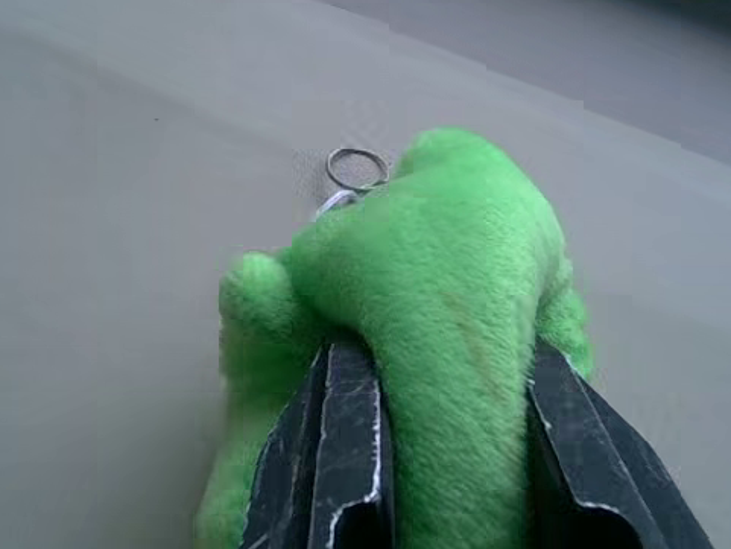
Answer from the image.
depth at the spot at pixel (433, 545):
65 millimetres.
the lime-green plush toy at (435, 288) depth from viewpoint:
77 millimetres.
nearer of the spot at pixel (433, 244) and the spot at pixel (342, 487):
The spot at pixel (342, 487).
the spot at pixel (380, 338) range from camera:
75 millimetres.
